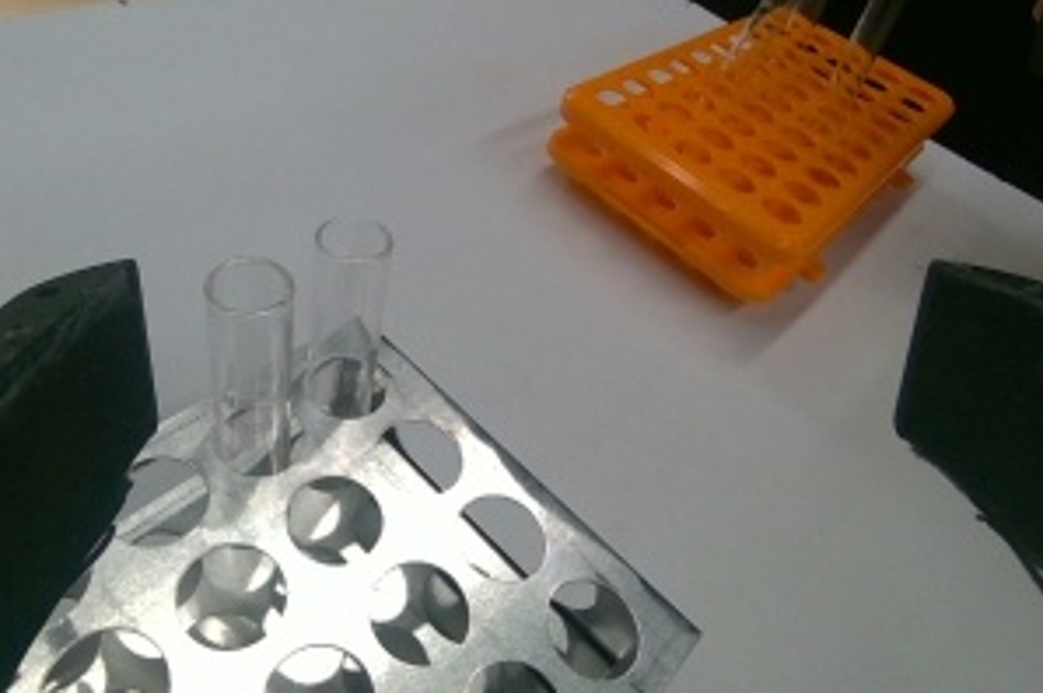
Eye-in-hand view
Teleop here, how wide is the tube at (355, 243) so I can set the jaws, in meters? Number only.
0.013

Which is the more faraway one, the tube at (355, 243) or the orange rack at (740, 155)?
orange rack

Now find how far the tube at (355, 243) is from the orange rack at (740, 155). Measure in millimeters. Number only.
244

